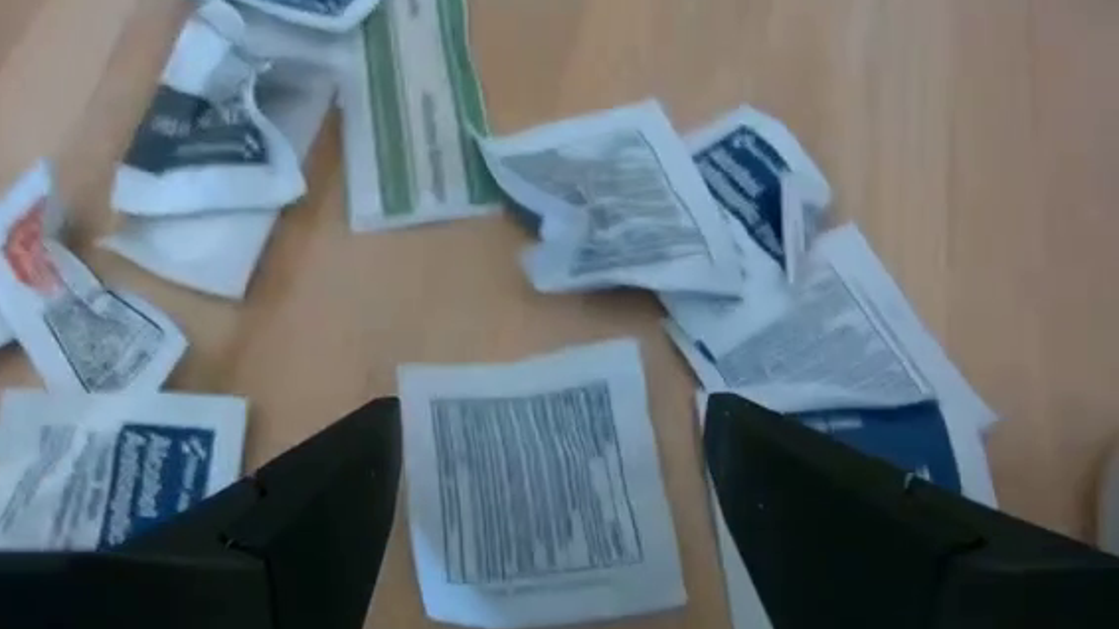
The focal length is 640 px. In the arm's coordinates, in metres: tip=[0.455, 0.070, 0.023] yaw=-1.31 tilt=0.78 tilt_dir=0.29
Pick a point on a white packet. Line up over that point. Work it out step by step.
White packet: at (534, 475)
Where the gripper would land: (546, 441)
Error right in the image ≈ -0.002 m
Error up in the image ≈ -0.007 m
Image right, in the arm's axes = (cos(yaw), sin(yaw)) = (cos(-1.31), sin(-1.31)) = (0.258, -0.966)
Image up, in the arm's axes = (-sin(yaw), cos(yaw)) = (0.966, 0.258)
Move = error right × image right + error up × image up = -0.002 × (0.258, -0.966) + (-0.007) × (0.966, 0.258) = (-0.007, 0.000) m
Goal = tip + move = (0.455, 0.070) + (-0.007, 0.000) = (0.448, 0.070) m
Distance to move = √((-0.007)² + 0.000²) = 0.007 m
Lined up before the move (within 0.02 m)? 0.007 < 0.02, so yes
